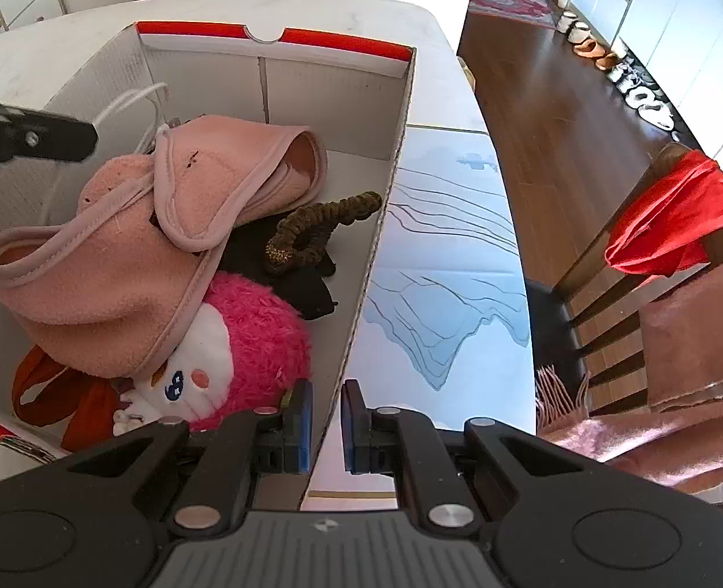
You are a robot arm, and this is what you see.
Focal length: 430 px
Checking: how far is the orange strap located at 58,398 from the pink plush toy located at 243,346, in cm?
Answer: 11.0 cm
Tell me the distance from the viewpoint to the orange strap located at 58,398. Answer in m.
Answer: 0.175 m
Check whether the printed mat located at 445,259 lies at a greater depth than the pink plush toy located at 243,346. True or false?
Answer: true
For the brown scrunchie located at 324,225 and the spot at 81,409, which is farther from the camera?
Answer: the brown scrunchie located at 324,225
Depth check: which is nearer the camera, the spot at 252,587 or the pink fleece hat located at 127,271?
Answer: the spot at 252,587
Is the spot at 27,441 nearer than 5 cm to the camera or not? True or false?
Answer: false
